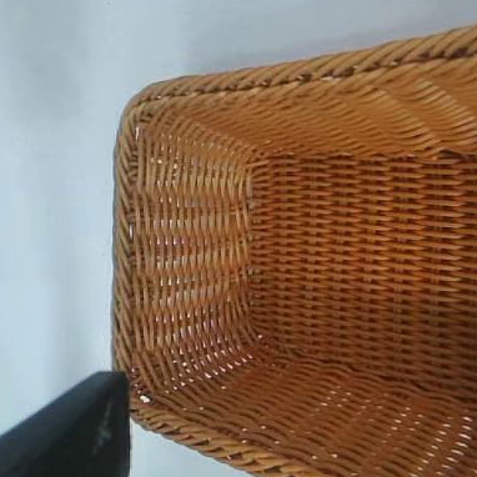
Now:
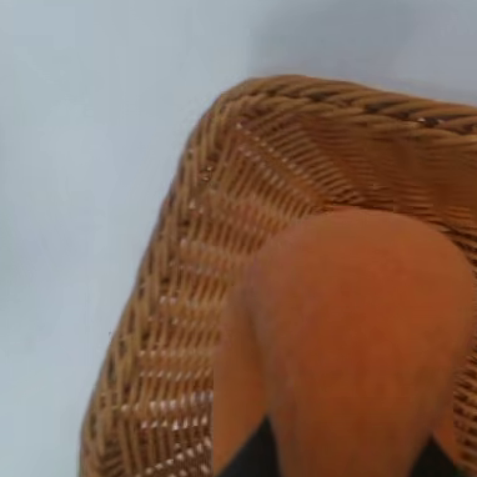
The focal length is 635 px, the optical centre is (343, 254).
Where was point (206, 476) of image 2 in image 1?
[212, 380]
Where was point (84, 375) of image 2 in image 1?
hidden
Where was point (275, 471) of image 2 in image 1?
on the gripper
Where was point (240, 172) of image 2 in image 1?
[163, 163]
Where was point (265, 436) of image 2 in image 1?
on the gripper
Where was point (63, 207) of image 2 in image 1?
[109, 227]
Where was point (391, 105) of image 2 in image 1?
[209, 82]
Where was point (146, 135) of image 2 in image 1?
hidden
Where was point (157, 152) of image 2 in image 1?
hidden
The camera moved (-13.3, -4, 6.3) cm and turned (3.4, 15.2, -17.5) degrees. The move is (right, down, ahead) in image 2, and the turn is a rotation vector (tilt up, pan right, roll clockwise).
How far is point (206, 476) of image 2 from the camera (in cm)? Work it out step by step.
In image 1: (212, 380)
Lens distortion: small
Without the rotation = (212, 380) rotated by (-3.4, -15.2, 17.5) degrees = (-23, 356)
Parallax in x = -23 - 206 = -229 px
Pixels from centre = -23 - 343 = -366 px
Depth = (focal length × move right - pixels from centre × move ahead) / parallax = (635 × (-13.3) - (-366) × 6.3) / (-229) = (-8445.5 - (-2305.8)) / (-229) = -6139.7 / (-229) = 26.8 cm
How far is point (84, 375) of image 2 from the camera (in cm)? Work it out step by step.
In image 1: hidden, so can't triangulate
Depth by eye ≈ 36.0 cm
